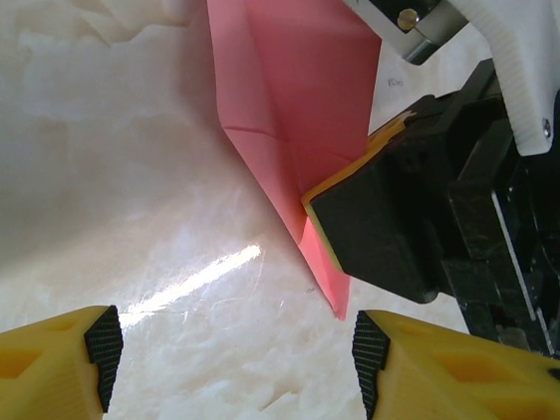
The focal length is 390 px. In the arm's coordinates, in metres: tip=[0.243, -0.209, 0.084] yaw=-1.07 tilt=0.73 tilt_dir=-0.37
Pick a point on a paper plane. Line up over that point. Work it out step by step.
Paper plane: at (291, 93)
Spot straight below the gripper: (133, 269)
Offset right in the picture ≈ 0.068 m
Offset up in the picture ≈ 0.074 m
Picture right, in the arm's axes = (cos(yaw), sin(yaw)) = (cos(-1.07), sin(-1.07)) = (0.480, -0.877)
Picture up, in the arm's axes = (-sin(yaw), cos(yaw)) = (0.877, 0.480)
Move = offset right × picture right + offset up × picture up = 0.068 × (0.480, -0.877) + 0.074 × (0.877, 0.480) = (0.098, -0.024) m
Target = tip + move = (0.243, -0.209) + (0.098, -0.024) = (0.341, -0.233) m
Distance to move = √(0.098² + (-0.024)²) = 0.101 m
Already lined up (within 0.02 m)? 0.101 ≥ 0.02, so no
